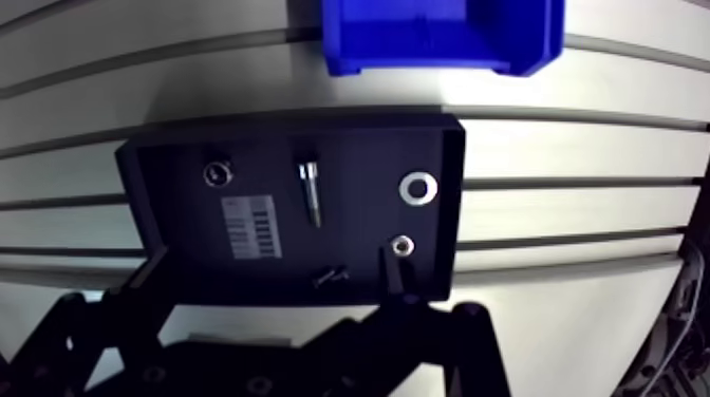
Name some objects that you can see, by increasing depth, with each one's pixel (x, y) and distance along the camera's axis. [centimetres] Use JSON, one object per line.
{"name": "blue plastic bin", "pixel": [506, 37], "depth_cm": 18.5}
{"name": "silver metal bolt", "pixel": [309, 170], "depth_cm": 23.8}
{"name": "silver metal washer", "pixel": [432, 188], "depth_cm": 25.3}
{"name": "black tray", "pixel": [301, 211], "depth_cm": 26.6}
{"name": "small dark screw", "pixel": [340, 273], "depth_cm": 28.6}

